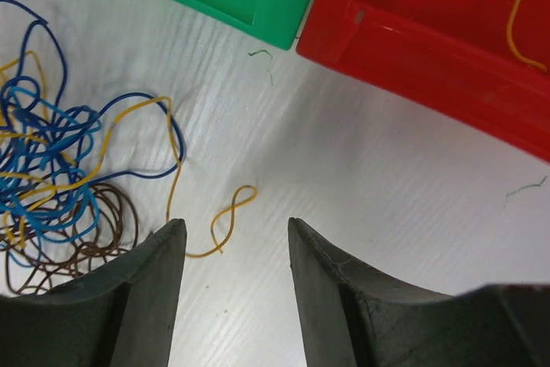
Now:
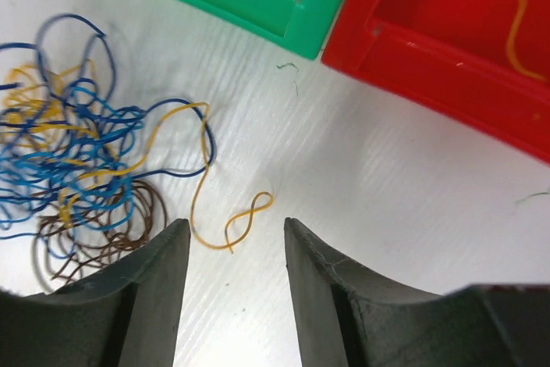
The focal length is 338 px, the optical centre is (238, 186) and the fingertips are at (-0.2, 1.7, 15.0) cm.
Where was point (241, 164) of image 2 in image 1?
[214, 161]
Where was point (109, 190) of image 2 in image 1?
[70, 196]
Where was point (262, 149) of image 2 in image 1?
[237, 144]
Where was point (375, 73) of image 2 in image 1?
[358, 65]
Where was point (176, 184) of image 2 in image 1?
[145, 186]
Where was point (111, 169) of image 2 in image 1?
[71, 175]
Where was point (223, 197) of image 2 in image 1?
[198, 197]
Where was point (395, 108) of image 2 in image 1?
[379, 100]
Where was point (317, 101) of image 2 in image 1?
[294, 91]
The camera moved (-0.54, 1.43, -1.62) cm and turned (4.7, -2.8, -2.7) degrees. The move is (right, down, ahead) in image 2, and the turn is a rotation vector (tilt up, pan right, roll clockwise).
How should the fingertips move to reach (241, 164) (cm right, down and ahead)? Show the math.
Match in image 1: (214, 161)
Lens distortion: small
Without the rotation = (214, 161) rotated by (-4.7, 2.8, 2.7) degrees = (231, 188)
Parallax in y = 188 − 164 = 24 px
Pixels from centre = 188 − 186 = 2 px
Depth = (focal length × move down − pixels from centre × move ahead) ÷ parallax = (338 × 1.43 − 2 × (-1.62)) ÷ 24 = (483.34 − (-3.24)) ÷ 24 = 486.58 ÷ 24 = 20.3 cm
Right of the camera = (x − centre x) × depth ÷ focal length = (241 − 238) × 20.3 ÷ 338 = 0.2 cm
Down from the camera = (y − centre y) × depth ÷ focal length = (164 − 186) × 20.3 ÷ 338 = -1.3 cm
Offset = (right, down, depth) − fingertips = (0.2, -1.3, 20.3) − (-0.2, 1.7, 15.0) = (0.4, -3.0, 5.3) cm
Between the fingers? no
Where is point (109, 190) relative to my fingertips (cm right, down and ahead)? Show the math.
Match in image 1: (70, 196)
Lens distortion: small
Without the rotation = (70, 196) rotated by (-4.7, 2.8, 2.7) degrees = (88, 216)
Parallax in y = 216 − 190 = 26 px
Pixels from centre = 216 − 186 = 30 px
Depth = (focal length × move down − pixels from centre × move ahead) ÷ parallax = (338 × 1.43 − 30 × (-1.62)) ÷ 26 = (483.34 − (-48.6)) ÷ 26 = 531.94 ÷ 26 = 20.5 cm
Right of the camera = (x − centre x) × depth ÷ focal length = (109 − 238) × 20.5 ÷ 338 = -7.8 cm
Down from the camera = (y − centre y) × depth ÷ focal length = (190 − 186) × 20.5 ÷ 338 = 0.2 cm
Offset = (right, down, depth) − fingertips = (-7.8, 0.2, 20.5) − (-0.2, 1.7, 15.0) = (-7.6, -1.5, 5.5) cm
Between the fingers? no
